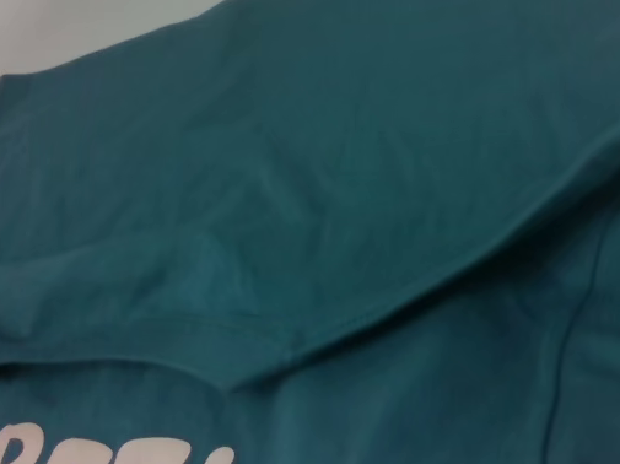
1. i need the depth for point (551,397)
0.239 m
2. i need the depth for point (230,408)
0.307 m
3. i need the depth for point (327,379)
0.290 m
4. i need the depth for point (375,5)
0.468 m
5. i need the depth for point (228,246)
0.375 m
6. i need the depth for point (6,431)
0.363 m
